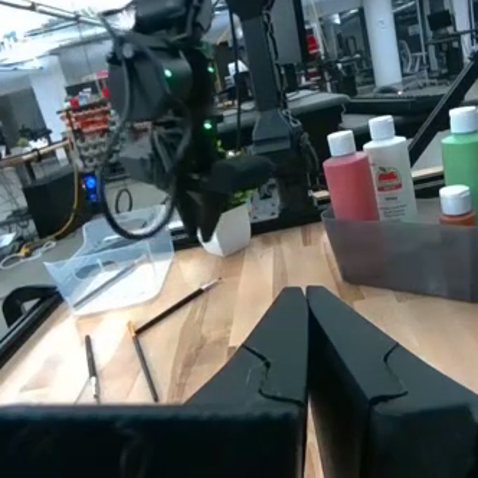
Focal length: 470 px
Is the green bottle near (467, 144) left or right of the robot hand?

right

Looking at the image, how far left or right of the fingertips is the red bottle near (352, 192) in cm? Just the number. Count left as positive.

-8.6

47 cm forward along the gripper axis — would that still leave it short of the green bottle near (467, 144)? (Y/N)

N

